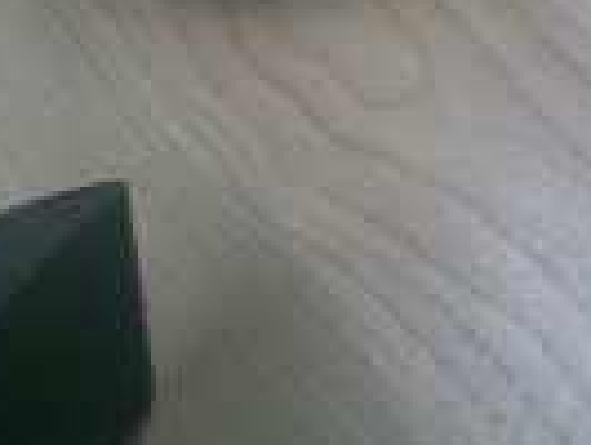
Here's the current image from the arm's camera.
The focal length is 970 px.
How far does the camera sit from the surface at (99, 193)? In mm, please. ~93 millimetres
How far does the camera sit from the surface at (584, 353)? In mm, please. ~125 millimetres
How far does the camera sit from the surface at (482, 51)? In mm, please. ~145 millimetres
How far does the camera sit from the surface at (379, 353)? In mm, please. ~131 millimetres
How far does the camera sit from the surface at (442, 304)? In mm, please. ~132 millimetres
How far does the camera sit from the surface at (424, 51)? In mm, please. ~147 millimetres
